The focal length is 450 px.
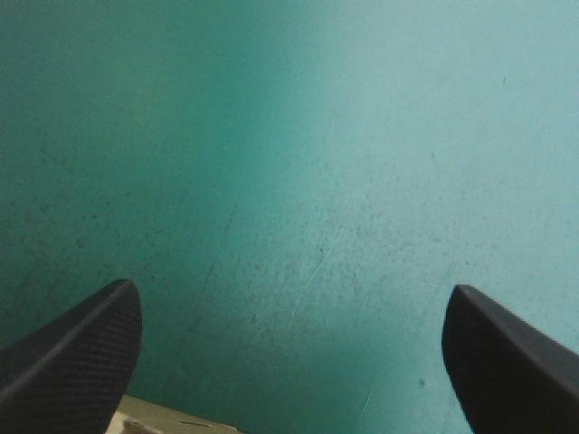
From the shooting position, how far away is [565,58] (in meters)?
0.368

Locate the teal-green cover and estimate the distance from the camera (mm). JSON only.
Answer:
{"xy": [272, 163], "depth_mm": 378}

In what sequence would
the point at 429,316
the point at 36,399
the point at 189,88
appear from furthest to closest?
the point at 189,88 → the point at 429,316 → the point at 36,399

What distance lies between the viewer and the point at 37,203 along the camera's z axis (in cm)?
40.1

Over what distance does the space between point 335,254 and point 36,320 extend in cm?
24.9

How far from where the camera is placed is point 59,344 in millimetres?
85

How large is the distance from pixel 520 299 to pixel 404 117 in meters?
0.164

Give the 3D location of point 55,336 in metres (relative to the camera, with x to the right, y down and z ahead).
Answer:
(-0.045, 0.027, 0.087)

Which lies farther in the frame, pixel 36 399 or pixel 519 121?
pixel 519 121

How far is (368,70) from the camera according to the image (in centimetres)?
39.2

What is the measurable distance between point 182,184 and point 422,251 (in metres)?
0.204

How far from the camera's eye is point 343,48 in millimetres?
403

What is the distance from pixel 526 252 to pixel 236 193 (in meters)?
0.225

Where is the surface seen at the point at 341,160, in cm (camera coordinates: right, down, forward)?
(4.4, -2.9, 36.9)

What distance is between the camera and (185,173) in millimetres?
388

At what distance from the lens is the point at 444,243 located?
1.104 ft

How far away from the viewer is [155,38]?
43.7 centimetres
